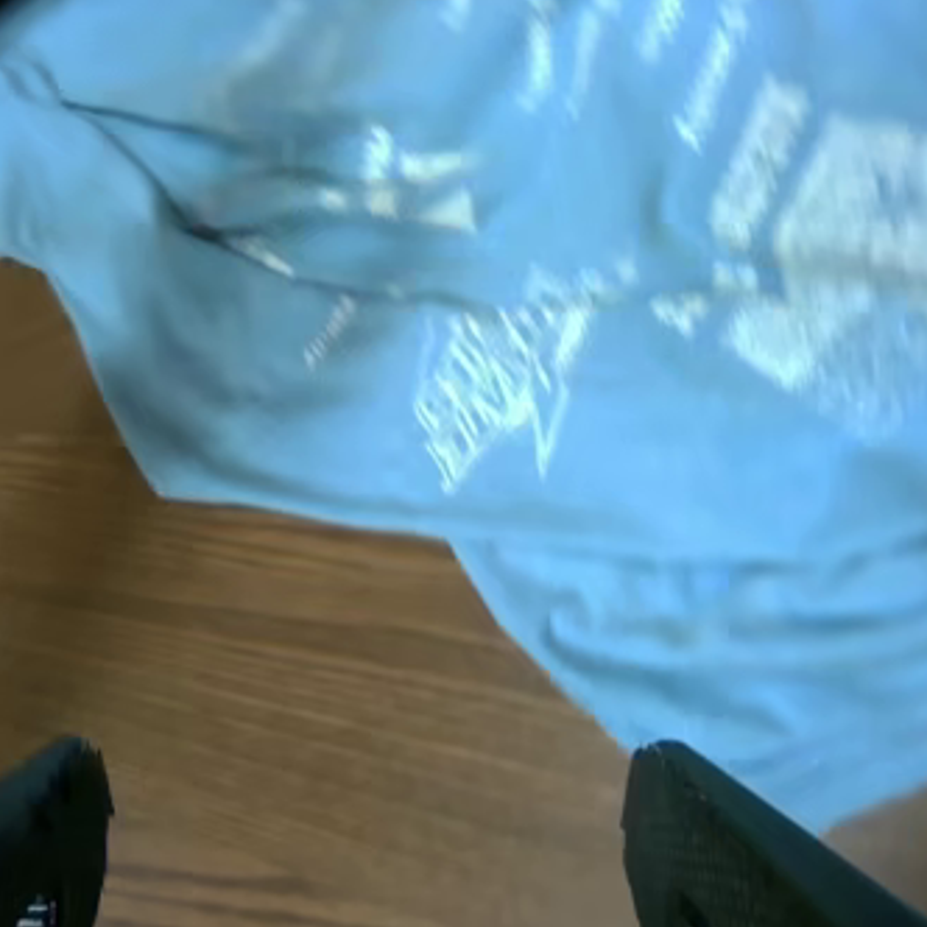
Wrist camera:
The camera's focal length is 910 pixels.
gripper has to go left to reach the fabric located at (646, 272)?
nope
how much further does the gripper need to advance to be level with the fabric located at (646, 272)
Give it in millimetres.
206 mm
